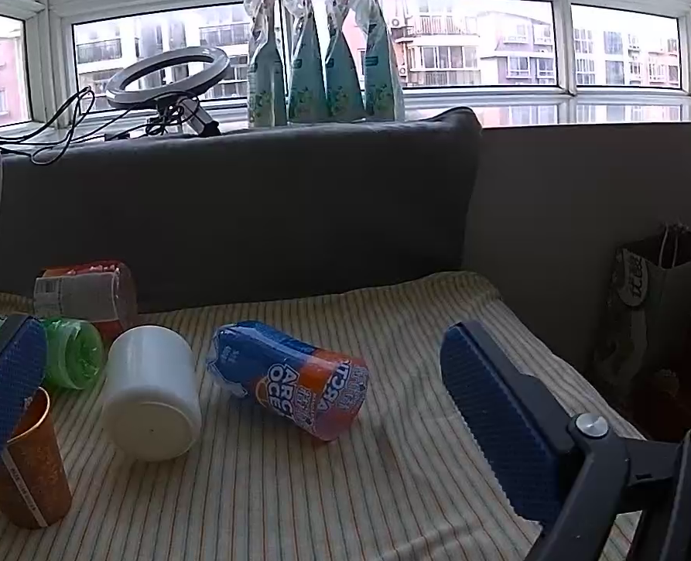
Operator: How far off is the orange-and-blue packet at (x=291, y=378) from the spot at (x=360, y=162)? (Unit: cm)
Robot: About 32.1 centimetres
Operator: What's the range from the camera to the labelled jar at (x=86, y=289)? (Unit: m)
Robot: About 0.434 metres
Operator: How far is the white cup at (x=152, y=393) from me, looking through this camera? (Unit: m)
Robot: About 0.296 metres
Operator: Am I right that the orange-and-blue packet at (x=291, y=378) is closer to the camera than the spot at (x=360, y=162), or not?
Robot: Yes
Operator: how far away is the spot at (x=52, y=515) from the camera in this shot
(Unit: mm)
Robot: About 242 millimetres
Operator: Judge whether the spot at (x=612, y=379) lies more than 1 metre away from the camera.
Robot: No
